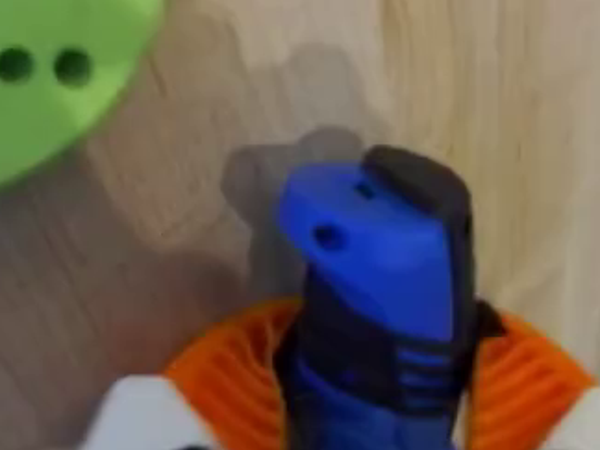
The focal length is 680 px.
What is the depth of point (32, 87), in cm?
10.3
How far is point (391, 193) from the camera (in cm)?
16.5
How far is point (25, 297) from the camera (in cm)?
13.9
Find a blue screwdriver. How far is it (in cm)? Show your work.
Pixel: (373, 282)
Opposite edges: (285, 344), (475, 339)
Apparent size = sqrt((475 - 285)**2 + (344 - 339)**2) = 190 px
Actual size ~ 4.7 cm
Depth = focal length * actual size / apparent size = 680 * 4.7 / 190 = 16.8 cm
